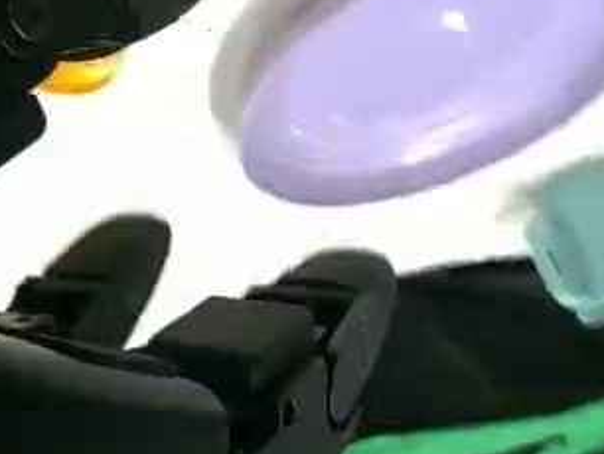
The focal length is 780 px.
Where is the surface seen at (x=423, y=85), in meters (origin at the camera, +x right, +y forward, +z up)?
(0.059, 0.389, 0.070)

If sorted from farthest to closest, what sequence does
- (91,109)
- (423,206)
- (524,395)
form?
(524,395) → (423,206) → (91,109)

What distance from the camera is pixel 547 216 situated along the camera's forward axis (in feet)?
1.835

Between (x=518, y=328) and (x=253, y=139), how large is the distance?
751 millimetres

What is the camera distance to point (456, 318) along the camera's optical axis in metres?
0.988

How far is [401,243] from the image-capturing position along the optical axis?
0.577m

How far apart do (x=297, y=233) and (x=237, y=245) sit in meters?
0.040

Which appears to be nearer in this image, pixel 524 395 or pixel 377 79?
pixel 377 79

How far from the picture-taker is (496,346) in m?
0.996

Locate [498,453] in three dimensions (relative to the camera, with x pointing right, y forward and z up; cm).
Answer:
(28.0, 113.3, -32.6)

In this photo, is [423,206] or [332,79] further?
[423,206]

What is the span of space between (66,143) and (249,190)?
0.392 ft

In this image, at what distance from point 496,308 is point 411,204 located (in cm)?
53.4

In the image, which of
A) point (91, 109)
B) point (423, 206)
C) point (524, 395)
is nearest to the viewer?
point (91, 109)

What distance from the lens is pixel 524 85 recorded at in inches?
15.94

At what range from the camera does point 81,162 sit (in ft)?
1.167

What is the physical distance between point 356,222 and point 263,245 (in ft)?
0.212

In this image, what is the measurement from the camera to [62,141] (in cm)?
33.5

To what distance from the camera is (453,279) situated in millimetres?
1003

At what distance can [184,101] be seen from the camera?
339 mm

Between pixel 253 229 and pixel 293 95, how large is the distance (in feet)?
0.460

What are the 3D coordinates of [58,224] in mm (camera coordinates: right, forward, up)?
(-128, 397, 2)
